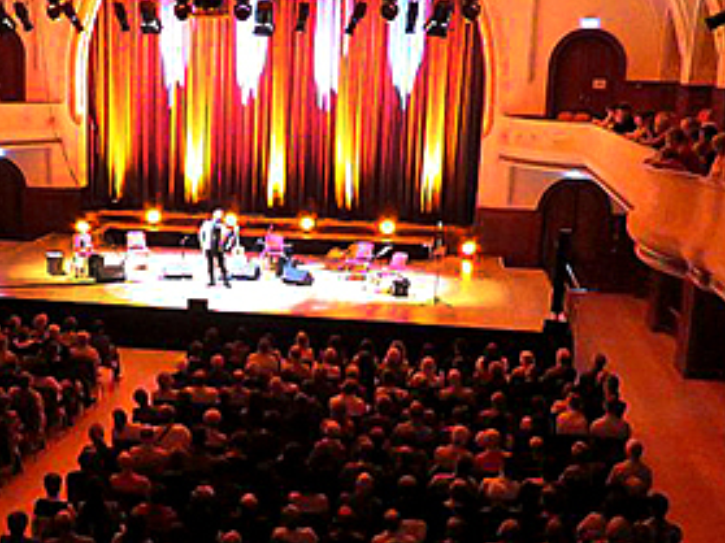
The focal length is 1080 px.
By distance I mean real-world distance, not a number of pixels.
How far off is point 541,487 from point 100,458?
3890 mm

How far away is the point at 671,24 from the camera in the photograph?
22266mm

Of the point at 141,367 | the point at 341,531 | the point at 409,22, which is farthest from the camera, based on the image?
the point at 409,22

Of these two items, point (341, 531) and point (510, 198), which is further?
point (510, 198)

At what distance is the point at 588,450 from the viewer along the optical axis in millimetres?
10086

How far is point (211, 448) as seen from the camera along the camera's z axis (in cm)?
1006

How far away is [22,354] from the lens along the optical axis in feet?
47.3

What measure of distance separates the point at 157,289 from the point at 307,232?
5.96 meters

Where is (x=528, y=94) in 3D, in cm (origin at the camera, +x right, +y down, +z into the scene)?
(340, -369, 2335)

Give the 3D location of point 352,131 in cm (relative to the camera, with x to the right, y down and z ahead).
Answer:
(-28, -324, 2527)

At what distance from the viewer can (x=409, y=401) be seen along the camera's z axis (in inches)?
465

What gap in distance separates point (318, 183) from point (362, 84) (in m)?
2.50

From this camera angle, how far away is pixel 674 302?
18778mm

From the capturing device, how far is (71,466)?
41.0 feet

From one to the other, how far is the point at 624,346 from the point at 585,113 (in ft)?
22.7

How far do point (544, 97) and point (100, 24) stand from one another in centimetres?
1047

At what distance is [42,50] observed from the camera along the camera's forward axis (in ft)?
80.1

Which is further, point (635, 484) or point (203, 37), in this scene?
point (203, 37)

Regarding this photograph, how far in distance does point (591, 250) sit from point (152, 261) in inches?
359

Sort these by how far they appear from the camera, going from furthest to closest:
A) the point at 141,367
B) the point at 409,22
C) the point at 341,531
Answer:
the point at 409,22, the point at 141,367, the point at 341,531

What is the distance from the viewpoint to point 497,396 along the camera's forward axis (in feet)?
37.8

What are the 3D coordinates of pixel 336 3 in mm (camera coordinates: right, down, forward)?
(-632, -6086, 24855)
